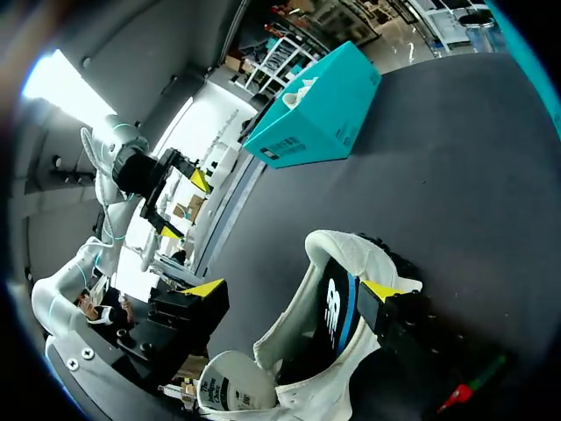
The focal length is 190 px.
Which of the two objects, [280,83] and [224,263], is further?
[280,83]

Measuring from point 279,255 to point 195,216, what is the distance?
426.7 cm

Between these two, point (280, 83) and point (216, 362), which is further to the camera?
point (280, 83)

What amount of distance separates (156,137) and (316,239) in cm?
496.8

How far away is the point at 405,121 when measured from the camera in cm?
24.3

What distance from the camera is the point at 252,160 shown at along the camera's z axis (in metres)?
1.152

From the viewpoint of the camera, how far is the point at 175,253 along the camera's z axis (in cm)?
326.8

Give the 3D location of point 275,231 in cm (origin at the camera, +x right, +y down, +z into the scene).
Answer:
(-4.4, 3.5, 42.8)

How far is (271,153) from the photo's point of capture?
50.3 cm

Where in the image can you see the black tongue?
(333,307)

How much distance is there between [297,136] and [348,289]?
31.1 centimetres

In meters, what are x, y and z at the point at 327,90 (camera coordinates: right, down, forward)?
(0.060, -0.229, 0.278)

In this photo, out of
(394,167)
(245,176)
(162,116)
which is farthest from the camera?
(162,116)

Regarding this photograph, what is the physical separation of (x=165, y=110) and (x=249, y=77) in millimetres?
2266

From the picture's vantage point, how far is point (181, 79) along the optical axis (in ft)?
10.053

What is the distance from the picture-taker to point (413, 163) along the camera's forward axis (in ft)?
0.680

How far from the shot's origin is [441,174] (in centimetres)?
16.6

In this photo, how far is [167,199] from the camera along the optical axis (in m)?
1.891
